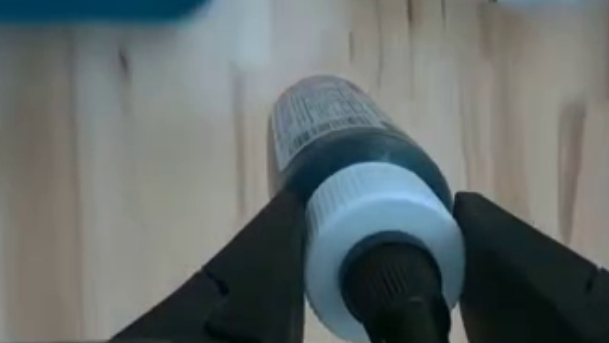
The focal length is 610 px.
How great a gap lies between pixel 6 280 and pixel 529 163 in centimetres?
29.4

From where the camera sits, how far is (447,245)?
0.322 feet

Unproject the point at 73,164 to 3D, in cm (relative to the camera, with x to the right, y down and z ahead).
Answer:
(-11.2, -0.4, 29.8)

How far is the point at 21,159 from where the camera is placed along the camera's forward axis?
0.954 feet

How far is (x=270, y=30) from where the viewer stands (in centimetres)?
31.6

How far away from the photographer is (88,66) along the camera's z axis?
0.294 m

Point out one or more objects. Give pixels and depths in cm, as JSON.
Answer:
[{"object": "food coloring bottle", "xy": [360, 187], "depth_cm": 10.2}]

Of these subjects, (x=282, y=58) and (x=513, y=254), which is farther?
(x=282, y=58)

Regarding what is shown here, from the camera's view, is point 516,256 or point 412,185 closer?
point 516,256

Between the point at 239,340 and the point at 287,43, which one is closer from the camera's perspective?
the point at 239,340

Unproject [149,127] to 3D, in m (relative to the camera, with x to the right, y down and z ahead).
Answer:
(-0.077, -0.022, 0.305)

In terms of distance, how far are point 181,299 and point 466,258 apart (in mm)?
46

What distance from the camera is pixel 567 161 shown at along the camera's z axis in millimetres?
374

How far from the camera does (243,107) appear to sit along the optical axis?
31.6cm

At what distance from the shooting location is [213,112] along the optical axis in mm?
313

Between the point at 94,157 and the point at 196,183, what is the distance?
0.052 m

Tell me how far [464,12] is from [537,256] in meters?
0.291

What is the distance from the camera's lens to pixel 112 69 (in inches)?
11.69
